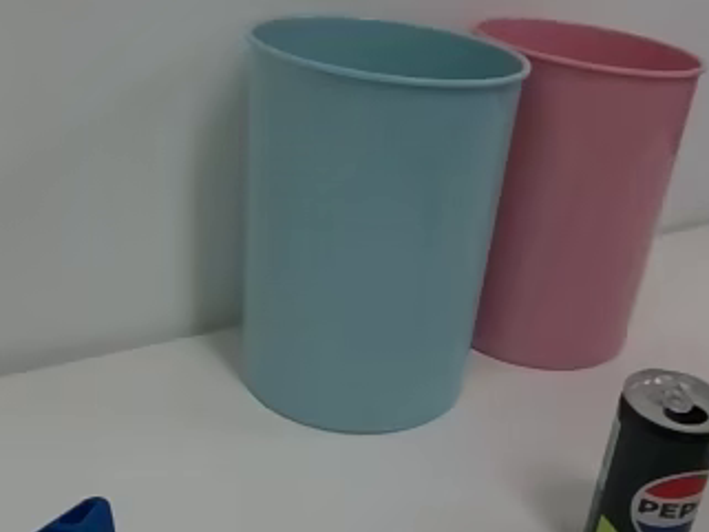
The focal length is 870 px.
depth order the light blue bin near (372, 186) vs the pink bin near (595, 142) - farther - The pink bin.
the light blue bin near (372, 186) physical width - 13.8 centimetres.
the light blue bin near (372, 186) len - 26.6 centimetres.
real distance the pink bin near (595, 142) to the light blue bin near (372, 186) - 16.8 centimetres.
